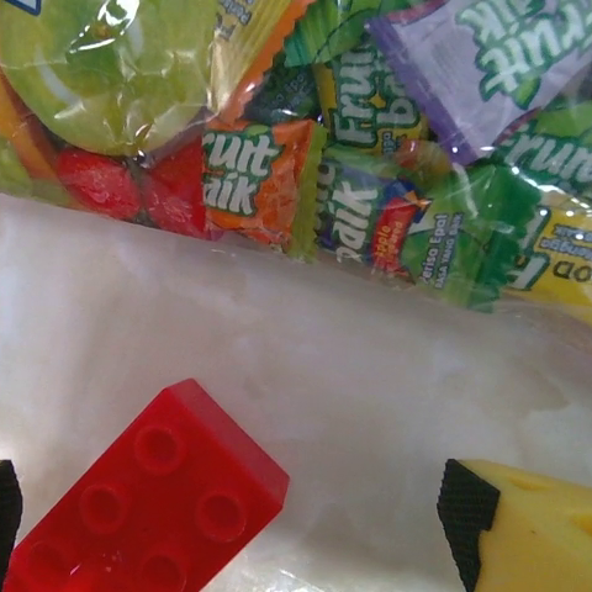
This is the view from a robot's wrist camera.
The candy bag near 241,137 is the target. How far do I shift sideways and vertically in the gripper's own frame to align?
2 mm to the right; 61 mm up
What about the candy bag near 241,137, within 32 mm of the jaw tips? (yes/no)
no
